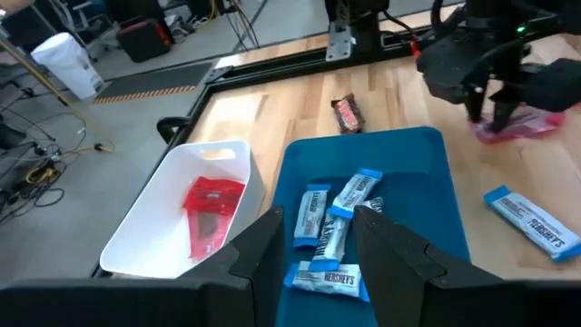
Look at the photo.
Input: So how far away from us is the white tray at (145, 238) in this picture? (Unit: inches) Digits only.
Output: 15.0
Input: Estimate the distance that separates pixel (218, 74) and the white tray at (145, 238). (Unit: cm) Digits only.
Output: 46.3
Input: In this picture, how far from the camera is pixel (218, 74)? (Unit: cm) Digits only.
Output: 71.7
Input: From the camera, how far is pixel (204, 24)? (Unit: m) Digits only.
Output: 4.116
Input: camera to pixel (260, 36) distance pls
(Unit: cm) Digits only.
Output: 316.6
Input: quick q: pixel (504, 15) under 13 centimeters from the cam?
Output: no
